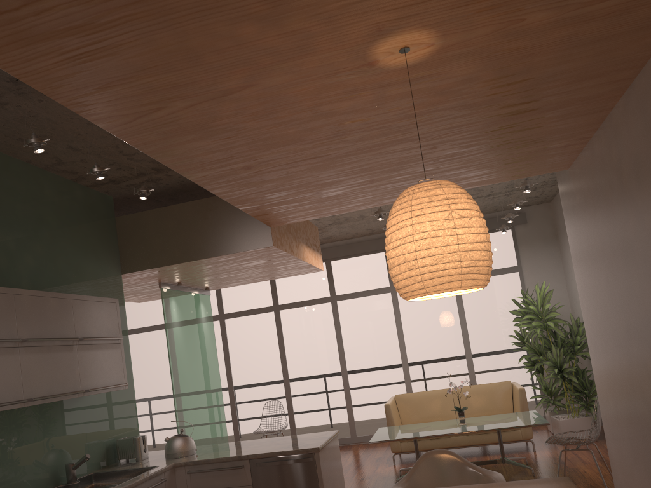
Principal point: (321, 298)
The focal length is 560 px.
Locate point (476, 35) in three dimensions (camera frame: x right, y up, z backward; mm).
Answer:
(633, 1074, -2289)

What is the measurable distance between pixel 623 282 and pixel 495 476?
1.54 metres

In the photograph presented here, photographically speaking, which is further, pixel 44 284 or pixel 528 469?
pixel 528 469

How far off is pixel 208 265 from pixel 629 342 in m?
3.79

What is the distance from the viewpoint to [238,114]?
8.88 ft

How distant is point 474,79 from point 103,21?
5.54 ft

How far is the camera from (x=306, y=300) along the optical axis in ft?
31.5

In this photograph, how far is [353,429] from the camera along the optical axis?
929cm

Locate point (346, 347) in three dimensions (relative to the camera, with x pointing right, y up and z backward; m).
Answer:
(0.41, -0.83, -9.40)

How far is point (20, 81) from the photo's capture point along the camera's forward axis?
325cm

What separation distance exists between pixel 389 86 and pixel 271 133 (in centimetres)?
69

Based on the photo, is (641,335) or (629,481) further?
(629,481)

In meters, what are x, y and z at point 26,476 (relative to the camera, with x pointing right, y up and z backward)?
(-2.05, -1.24, -3.89)

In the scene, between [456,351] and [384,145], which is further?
[456,351]

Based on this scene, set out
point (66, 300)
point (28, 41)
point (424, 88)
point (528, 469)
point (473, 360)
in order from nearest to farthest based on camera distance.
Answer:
1. point (28, 41)
2. point (424, 88)
3. point (66, 300)
4. point (528, 469)
5. point (473, 360)

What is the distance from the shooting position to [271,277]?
7194mm

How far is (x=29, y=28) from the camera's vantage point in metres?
1.84

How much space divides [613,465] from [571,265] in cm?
404

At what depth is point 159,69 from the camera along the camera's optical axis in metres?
2.21

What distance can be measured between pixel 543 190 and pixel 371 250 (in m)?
2.81

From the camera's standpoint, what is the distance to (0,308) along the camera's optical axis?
3404 mm

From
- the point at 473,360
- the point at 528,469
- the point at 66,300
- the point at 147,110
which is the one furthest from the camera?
the point at 473,360

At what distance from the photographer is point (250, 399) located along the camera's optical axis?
972 cm
